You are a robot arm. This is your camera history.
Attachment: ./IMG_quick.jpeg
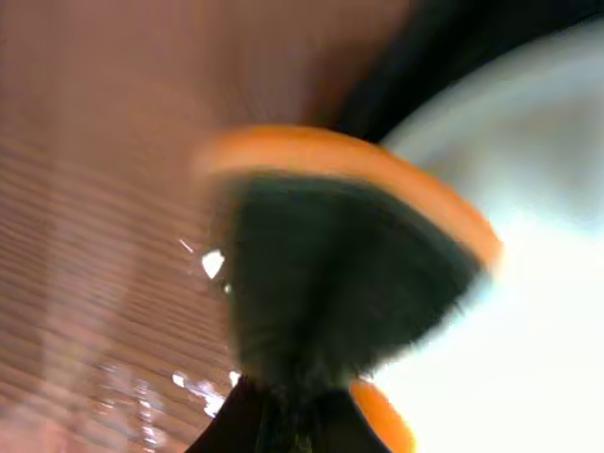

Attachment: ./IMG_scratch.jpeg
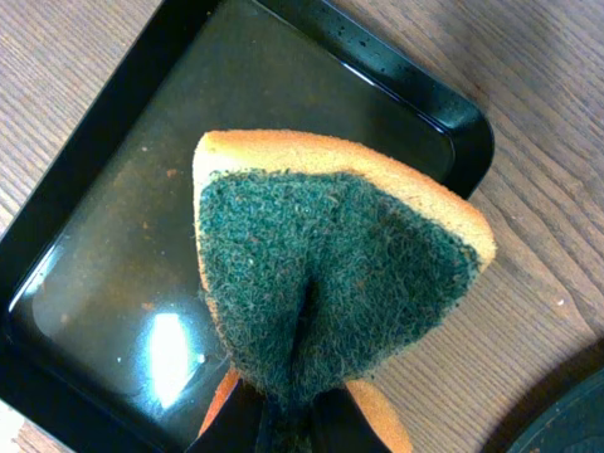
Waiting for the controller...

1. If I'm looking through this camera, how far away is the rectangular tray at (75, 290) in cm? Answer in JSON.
{"result_cm": 25.1}
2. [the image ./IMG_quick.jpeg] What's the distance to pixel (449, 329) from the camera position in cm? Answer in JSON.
{"result_cm": 12.5}
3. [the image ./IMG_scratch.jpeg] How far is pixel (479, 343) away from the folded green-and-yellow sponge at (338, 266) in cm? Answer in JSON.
{"result_cm": 21.7}
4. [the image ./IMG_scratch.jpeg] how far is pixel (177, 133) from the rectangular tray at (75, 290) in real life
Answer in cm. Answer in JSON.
{"result_cm": 11.6}
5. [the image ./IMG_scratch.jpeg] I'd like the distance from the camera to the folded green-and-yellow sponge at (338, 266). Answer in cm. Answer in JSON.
{"result_cm": 7.4}
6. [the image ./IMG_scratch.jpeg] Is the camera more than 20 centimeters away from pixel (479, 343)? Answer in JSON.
{"result": true}
